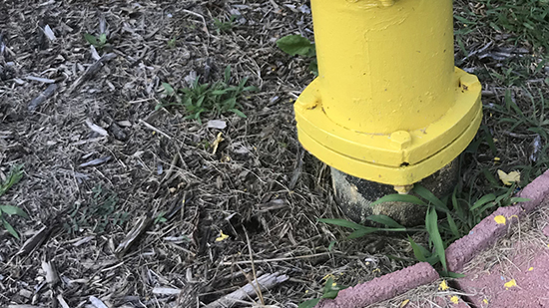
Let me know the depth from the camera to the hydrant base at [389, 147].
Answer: 1.614 m
